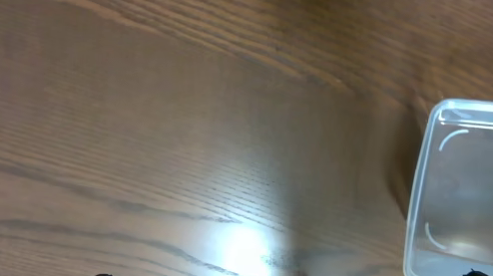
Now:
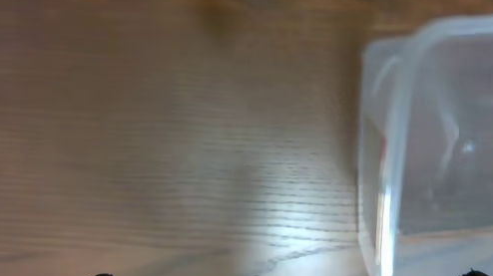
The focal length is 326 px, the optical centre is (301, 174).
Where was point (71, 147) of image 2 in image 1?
[298, 163]
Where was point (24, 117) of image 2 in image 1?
[284, 140]
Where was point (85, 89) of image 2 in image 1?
[322, 135]
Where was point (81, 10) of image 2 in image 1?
[339, 99]
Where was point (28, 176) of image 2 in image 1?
[266, 173]
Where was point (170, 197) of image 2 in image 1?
[336, 207]
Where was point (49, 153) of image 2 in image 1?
[285, 163]
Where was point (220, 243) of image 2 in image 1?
[351, 245]
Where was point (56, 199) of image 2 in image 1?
[273, 190]
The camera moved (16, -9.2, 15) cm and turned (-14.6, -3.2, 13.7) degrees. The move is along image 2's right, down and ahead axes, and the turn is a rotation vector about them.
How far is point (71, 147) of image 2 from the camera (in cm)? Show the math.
Match in image 1: (298, 163)
Lens distortion: small
Corrected for the turn = (298, 163) rotated by (14.6, 3.2, -13.7) degrees = (304, 77)
Shift in x = 304 − 71 = 233 px
Pixels from centre = 304 − 301 = 3 px
Depth = (focal length × move right − pixels from centre × move ahead) ÷ shift = (326 × 16 − 3 × 15) ÷ 233 = (5216 − 45) ÷ 233 = 5171 ÷ 233 = 22.2 cm
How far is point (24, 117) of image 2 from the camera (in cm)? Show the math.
Match in image 1: (284, 140)
Lens distortion: small
Corrected for the turn = (284, 140) rotated by (14.6, 3.2, -13.7) degrees = (283, 56)
Shift in x = 283 − 24 = 259 px
Pixels from centre = 283 − 301 = -18 px
Depth = (focal length × move right − pixels from centre × move ahead) ÷ shift = (326 × 16 − (-18) × 15) ÷ 259 = (5216 − (-270)) ÷ 259 = 5486 ÷ 259 = 21.2 cm
